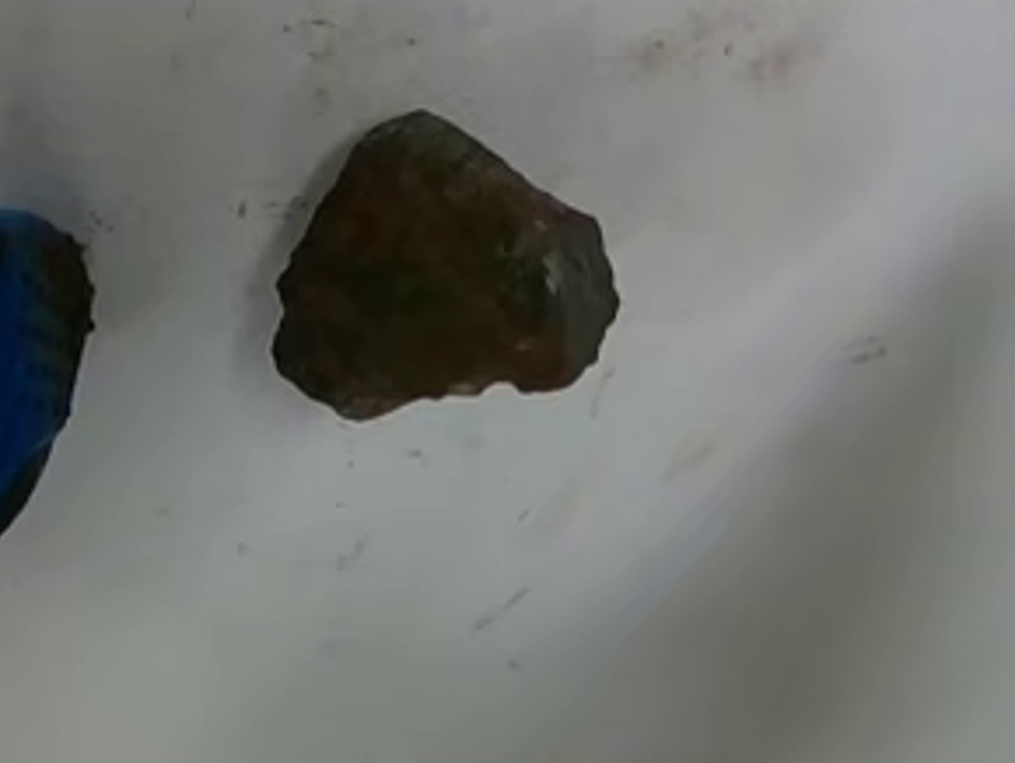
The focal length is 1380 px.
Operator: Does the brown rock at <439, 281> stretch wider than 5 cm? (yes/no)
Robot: no
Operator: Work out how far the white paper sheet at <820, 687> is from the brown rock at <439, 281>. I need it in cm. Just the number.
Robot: 8.9
